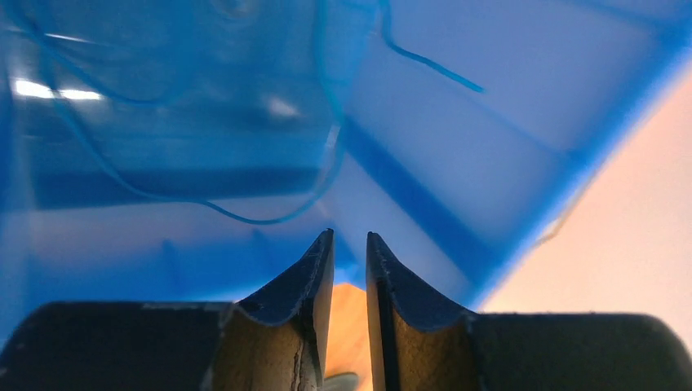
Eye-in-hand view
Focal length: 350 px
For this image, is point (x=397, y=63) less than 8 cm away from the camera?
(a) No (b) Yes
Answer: (a) No
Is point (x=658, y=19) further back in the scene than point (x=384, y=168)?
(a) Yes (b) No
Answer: (b) No
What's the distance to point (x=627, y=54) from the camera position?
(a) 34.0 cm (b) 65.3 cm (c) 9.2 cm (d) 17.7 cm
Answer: (c) 9.2 cm
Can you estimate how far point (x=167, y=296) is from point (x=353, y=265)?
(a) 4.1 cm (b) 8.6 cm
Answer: (b) 8.6 cm
